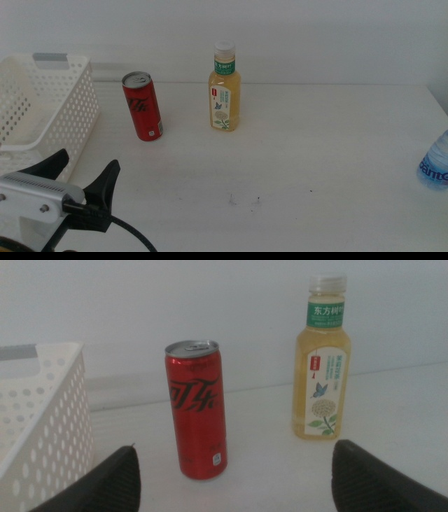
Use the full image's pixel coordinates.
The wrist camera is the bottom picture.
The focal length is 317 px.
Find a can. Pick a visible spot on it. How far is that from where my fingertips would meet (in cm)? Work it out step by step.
Where the fingertips would meet: at (234, 468), depth ≈ 11.9 cm
Can: at (196, 408), depth ≈ 30.5 cm
Forward = object depth - fingertip depth = 30.5 - 11.9 = 18.6 cm
Right of the fingertips ≈ -3.0 cm
Down from the fingertips ≈ -1.0 cm
Total distance = √(forward² + right² + down²) = √(18.6² + (-3.0)² + (-1.0)²) = 18.9 cm
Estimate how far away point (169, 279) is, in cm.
45.9
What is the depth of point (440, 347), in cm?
63.0
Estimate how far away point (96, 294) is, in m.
0.445
